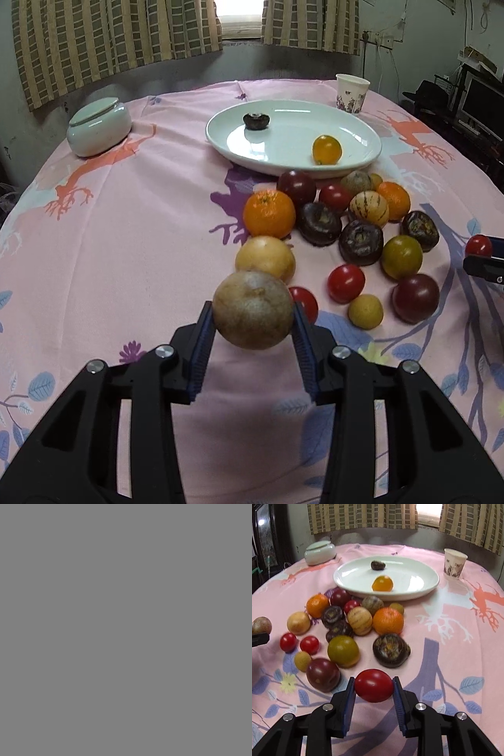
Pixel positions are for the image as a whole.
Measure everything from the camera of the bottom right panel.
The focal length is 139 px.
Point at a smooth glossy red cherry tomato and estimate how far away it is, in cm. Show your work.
Position in the image: (373, 685)
Opposite edges: (354, 685), (393, 685)
Size in the image = 393 − 354 = 39 px
Real size ≈ 3.1 cm
Distance = focal length × real size ÷ size in the image = 139 × 3.1 ÷ 39 = 11.0 cm
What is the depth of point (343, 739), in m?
0.12
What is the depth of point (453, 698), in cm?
14.3
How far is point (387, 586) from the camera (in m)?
0.25
